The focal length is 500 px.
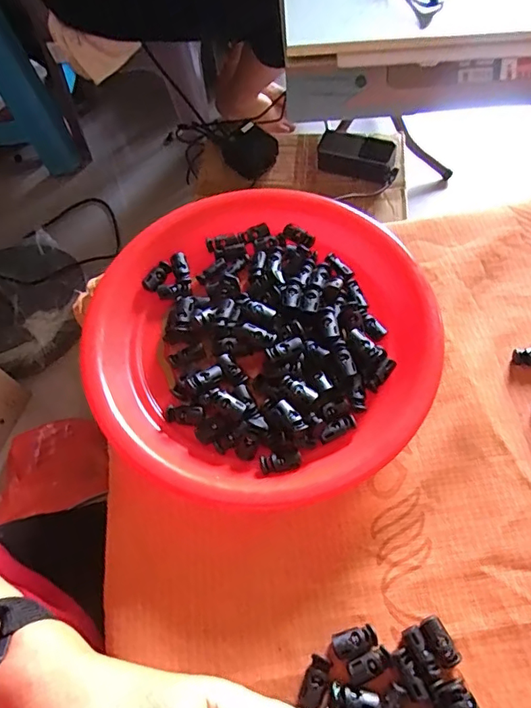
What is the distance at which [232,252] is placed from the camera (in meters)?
0.422

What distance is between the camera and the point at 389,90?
0.682m

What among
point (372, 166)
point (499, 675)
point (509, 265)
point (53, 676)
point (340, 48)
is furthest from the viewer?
point (372, 166)

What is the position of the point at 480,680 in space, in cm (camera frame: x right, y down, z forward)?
(12.8, 19.5, 30.4)

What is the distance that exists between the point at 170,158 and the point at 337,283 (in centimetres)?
99.9

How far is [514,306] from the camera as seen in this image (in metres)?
0.418

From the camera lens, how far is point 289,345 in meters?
0.366

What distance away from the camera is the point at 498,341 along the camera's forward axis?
0.404 metres

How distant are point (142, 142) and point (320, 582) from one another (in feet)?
3.991

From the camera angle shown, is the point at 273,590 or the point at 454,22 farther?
the point at 454,22

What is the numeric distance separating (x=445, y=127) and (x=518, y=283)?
0.783 metres

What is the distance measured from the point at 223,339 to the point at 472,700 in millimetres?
273

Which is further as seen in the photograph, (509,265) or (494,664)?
(509,265)

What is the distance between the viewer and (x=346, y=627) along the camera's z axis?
1.041 ft

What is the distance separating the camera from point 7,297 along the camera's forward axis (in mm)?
1015

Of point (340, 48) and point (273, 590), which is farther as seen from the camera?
point (340, 48)

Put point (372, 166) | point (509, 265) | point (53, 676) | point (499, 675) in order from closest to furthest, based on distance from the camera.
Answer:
point (53, 676) → point (499, 675) → point (509, 265) → point (372, 166)

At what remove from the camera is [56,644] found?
23.5 centimetres

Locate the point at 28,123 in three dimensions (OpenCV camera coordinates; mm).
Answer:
(-591, -573, 1243)

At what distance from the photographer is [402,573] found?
332 millimetres

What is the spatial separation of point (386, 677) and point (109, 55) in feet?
3.493

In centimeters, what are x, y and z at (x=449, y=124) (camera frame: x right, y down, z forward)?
(38.7, -48.3, 105.8)

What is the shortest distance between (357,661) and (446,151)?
107.3 cm
